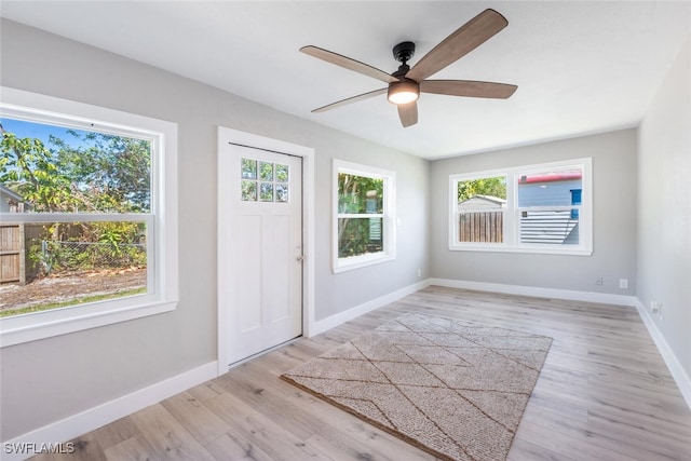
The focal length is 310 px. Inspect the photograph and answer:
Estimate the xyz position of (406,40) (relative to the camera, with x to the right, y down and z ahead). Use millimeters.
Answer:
(393, -1224, 1986)

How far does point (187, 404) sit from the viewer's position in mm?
2242

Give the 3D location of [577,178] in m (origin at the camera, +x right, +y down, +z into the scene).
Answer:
(3.59, -0.80, 4.78)

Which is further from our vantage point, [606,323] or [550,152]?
[550,152]

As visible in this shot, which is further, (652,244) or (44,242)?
(652,244)

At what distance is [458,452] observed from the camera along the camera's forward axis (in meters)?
1.72

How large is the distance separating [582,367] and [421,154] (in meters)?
3.88

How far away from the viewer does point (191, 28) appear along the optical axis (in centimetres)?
186

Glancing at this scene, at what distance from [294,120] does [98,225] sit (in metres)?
2.02

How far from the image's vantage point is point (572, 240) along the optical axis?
15.8ft

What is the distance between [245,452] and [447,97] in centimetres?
321

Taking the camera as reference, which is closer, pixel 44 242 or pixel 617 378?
pixel 44 242

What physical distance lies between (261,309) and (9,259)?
184cm

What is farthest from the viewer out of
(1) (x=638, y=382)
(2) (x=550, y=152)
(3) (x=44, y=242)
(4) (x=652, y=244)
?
(2) (x=550, y=152)

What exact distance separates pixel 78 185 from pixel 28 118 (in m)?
0.44

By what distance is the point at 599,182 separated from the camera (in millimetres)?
4516

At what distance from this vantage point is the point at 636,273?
4281 mm

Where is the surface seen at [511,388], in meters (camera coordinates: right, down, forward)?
(1.27, 1.21, 2.36)

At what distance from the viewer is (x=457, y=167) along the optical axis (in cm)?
576

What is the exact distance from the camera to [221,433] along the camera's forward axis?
76.1 inches

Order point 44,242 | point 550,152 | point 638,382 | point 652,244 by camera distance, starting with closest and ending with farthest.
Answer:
1. point 44,242
2. point 638,382
3. point 652,244
4. point 550,152

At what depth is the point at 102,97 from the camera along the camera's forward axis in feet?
6.70

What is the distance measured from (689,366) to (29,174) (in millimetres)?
4466
